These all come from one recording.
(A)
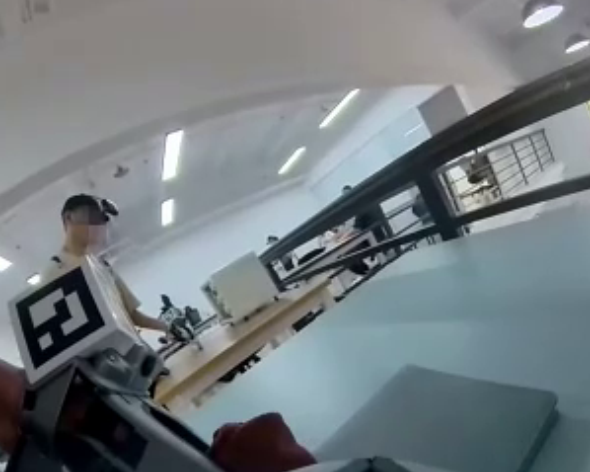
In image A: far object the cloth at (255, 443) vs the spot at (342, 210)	the spot at (342, 210)
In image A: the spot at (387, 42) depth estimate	11 feet
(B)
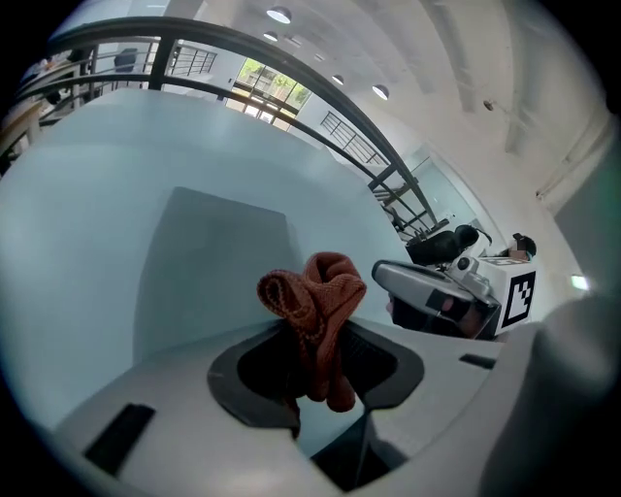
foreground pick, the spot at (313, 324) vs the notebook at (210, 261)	the spot at (313, 324)
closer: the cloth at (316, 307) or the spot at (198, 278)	the cloth at (316, 307)
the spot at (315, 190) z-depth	1 foot
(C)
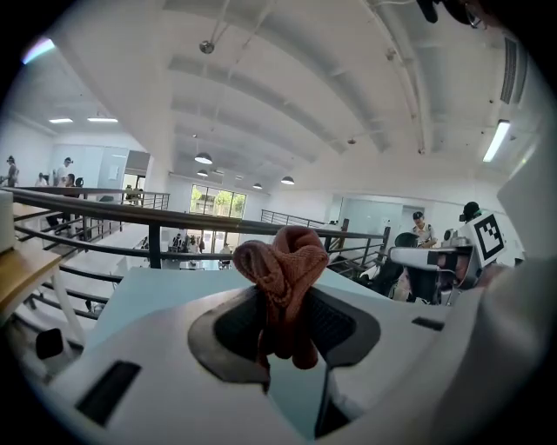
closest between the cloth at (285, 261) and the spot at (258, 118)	the cloth at (285, 261)
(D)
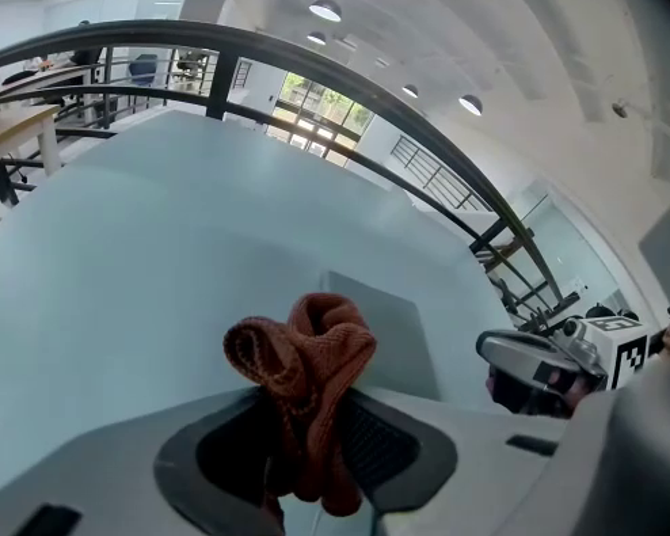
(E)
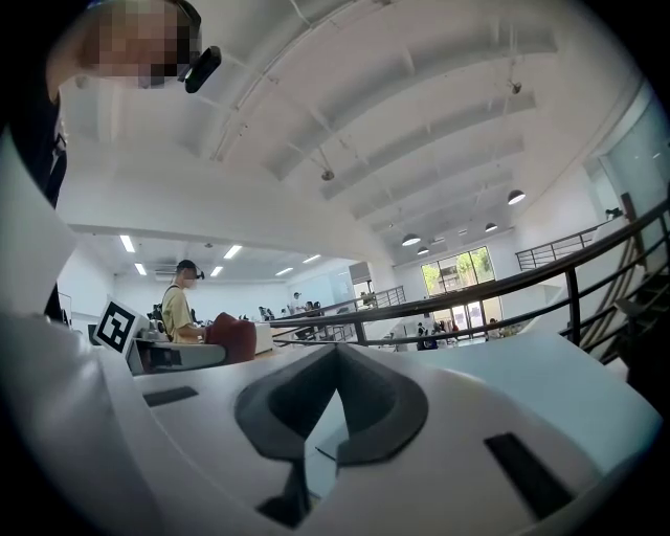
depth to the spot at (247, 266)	19 feet
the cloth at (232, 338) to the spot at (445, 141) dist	15 feet
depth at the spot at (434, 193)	14 feet
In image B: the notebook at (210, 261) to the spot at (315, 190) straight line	1 foot
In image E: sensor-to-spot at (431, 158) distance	10 feet
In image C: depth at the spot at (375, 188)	12 feet
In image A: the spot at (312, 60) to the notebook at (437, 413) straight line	11 feet
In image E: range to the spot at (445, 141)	8 feet
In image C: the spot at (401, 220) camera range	14 feet
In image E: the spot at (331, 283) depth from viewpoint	20 feet
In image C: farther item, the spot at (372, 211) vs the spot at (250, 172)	the spot at (250, 172)
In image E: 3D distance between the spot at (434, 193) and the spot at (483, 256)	12 feet
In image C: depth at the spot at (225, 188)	21 feet
